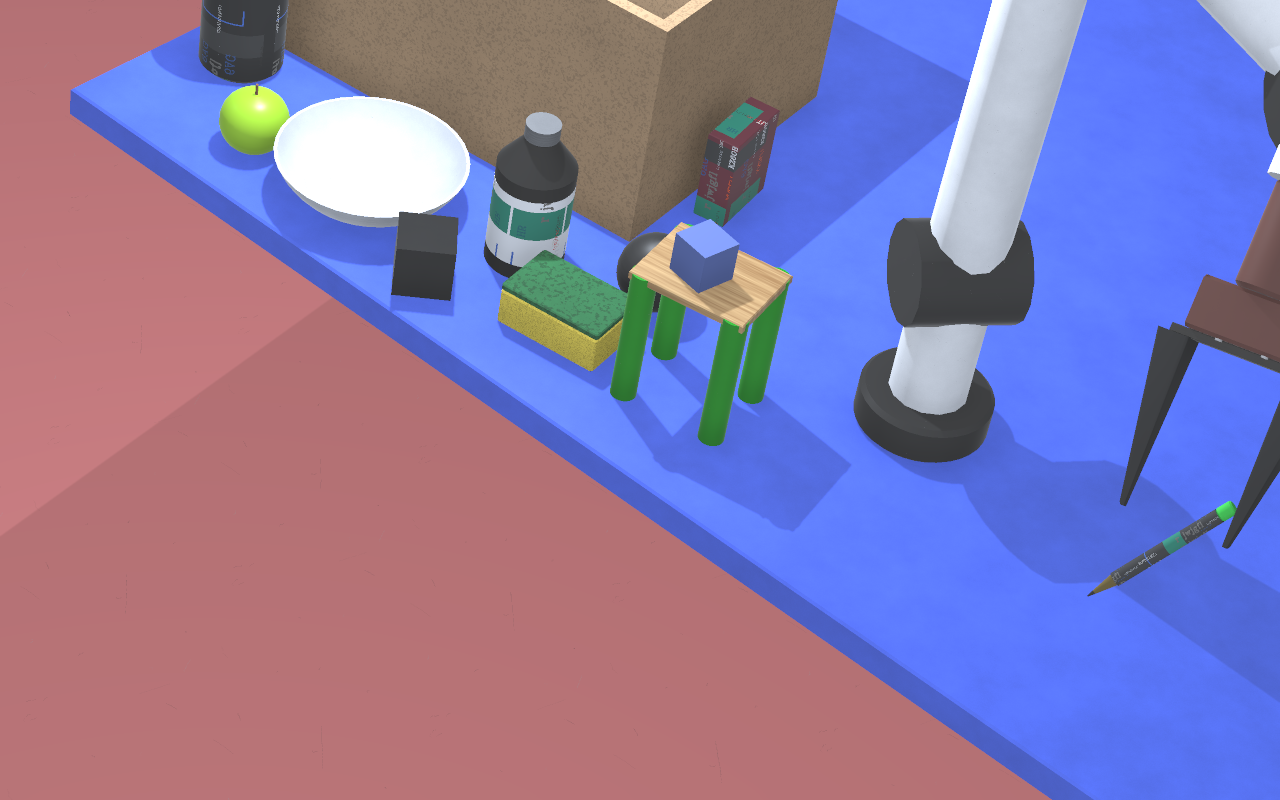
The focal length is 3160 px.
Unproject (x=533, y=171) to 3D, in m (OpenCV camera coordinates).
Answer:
(-0.087, -0.187, 2.582)

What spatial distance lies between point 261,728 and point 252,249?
2.638 ft

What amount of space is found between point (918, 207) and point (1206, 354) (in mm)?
289

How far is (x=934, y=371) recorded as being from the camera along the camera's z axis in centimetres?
251.1

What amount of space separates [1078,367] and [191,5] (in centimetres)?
200.0

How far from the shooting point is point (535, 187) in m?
2.58

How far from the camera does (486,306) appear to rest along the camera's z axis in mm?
2615

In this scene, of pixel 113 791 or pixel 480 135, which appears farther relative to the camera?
pixel 113 791

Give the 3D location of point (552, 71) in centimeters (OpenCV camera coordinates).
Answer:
(-7.4, -27.6, 266.0)

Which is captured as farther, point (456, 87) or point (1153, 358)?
point (456, 87)

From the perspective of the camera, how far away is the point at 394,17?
2.74 metres

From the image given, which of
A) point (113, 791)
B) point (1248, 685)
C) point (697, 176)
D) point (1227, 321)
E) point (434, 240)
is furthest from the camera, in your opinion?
point (113, 791)

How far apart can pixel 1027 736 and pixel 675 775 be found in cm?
110.7

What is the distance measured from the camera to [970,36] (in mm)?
3016

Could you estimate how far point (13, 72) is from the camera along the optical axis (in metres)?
4.16

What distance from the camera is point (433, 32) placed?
2721 mm

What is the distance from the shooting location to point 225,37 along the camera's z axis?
2.76 metres

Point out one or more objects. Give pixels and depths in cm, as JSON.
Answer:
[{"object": "box", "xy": [736, 161], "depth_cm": 269.3}, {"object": "bottle", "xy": [531, 197], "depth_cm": 258.8}]
